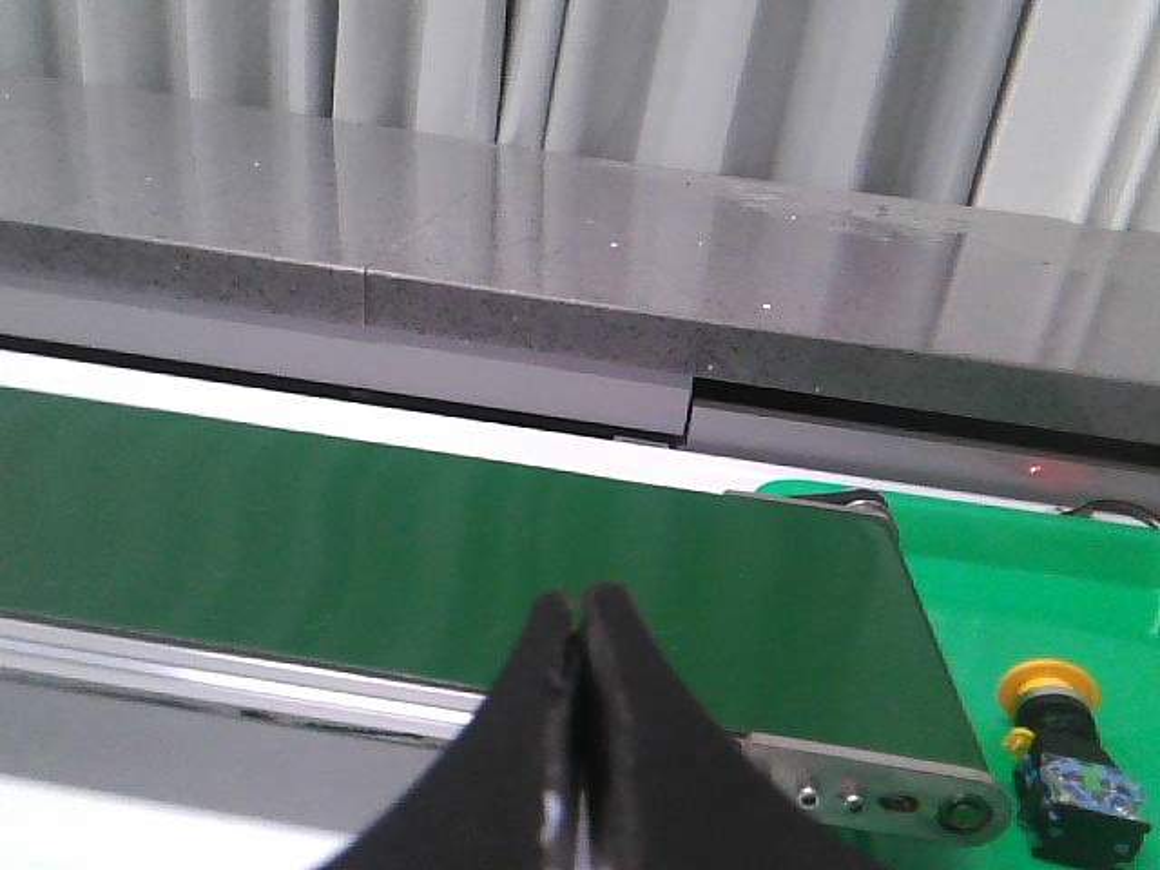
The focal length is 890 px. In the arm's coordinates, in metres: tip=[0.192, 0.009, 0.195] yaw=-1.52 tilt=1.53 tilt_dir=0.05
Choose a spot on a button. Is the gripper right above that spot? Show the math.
Button: pixel (1055, 751)
Where the gripper would land: below the picture
Error right in the picture ≈ 0.193 m
Error up in the picture ≈ 0.173 m
Picture right, in the arm's axes = (cos(yaw), sin(yaw)) = (cos(-1.52), sin(-1.52)) = (0.051, -0.999)
Picture up, in the arm's axes = (-sin(yaw), cos(yaw)) = (0.999, 0.051)
Move = error right · picture right + error up · picture up = 0.193 · (0.051, -0.999) + 0.173 · (0.999, 0.051) = (0.183, -0.184) m
Target = tip + move = (0.192, 0.009) + (0.183, -0.184) = (0.375, -0.175) m
Length of the move = √(0.183² + (-0.184)²) = 0.260 m
Lined up (within 0.02 m)? 0.260 ≥ 0.02, so no
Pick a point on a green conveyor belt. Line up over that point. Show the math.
Green conveyor belt: pixel (437, 544)
Where the gripper would land: below the picture
Error right in the picture ≈ -0.050 m
Error up in the picture ≈ 0.209 m
Picture right, in the arm's axes = (cos(yaw), sin(yaw)) = (cos(-1.52), sin(-1.52)) = (0.051, -0.999)
Picture up, in the arm's axes = (-sin(yaw), cos(yaw)) = (0.999, 0.051)
Move = error right · picture right + error up · picture up = -0.050 · (0.051, -0.999) + 0.209 · (0.999, 0.051) = (0.206, 0.061) m
Target = tip + move = (0.192, 0.009) + (0.206, 0.061) = (0.398, 0.070) m
Length of the move = √(0.206² + 0.061²) = 0.215 m
Lined up before moving (within 0.02 m)? 0.215 ≥ 0.02, so no
